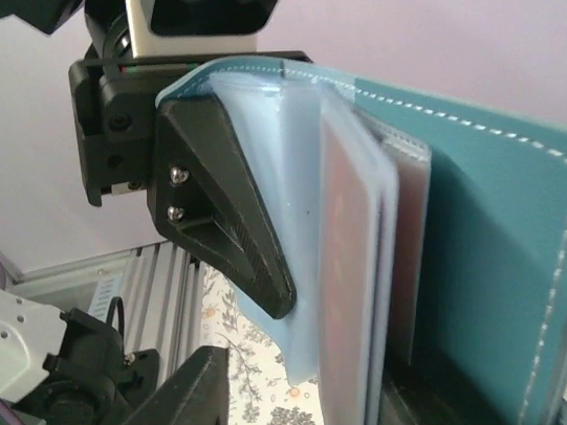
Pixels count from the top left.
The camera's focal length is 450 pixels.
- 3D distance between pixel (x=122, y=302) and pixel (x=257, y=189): 20.6 in
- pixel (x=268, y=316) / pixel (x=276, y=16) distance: 17.6 in
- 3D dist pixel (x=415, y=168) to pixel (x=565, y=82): 26.2 in
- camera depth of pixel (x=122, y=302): 24.1 in
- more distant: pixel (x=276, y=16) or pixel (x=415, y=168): pixel (x=276, y=16)
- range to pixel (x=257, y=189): 5.9 in
